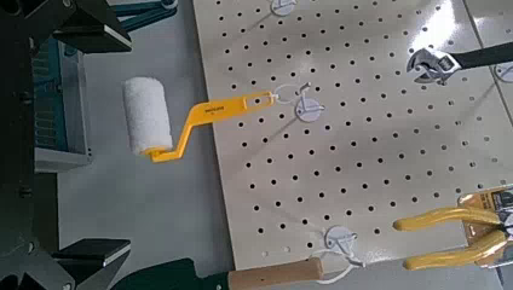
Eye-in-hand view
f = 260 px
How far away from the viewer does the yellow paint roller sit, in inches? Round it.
10
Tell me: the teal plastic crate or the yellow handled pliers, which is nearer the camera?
yellow handled pliers
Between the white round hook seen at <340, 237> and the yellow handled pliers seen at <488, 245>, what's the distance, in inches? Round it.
6
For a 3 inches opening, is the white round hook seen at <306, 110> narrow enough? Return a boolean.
true
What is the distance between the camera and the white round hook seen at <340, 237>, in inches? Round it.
13
